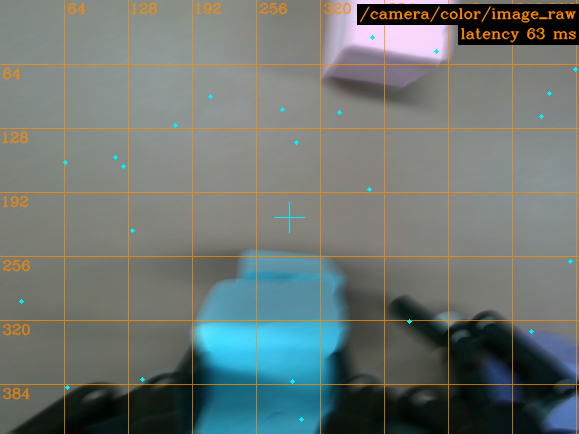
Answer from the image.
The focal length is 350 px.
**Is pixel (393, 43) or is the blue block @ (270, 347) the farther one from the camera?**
Pixel (393, 43)

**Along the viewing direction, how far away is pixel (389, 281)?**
28.2 centimeters

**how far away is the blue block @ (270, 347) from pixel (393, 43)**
17.1 centimeters

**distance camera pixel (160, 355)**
26.9 centimeters

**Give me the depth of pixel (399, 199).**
27.4 centimeters

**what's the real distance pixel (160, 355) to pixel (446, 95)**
29.8 centimeters

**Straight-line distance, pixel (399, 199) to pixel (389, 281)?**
6.7 centimeters

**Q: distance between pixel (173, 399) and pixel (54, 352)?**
21.4 centimeters

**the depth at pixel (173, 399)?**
10.5 centimeters

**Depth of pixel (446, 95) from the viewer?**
26.7 centimeters

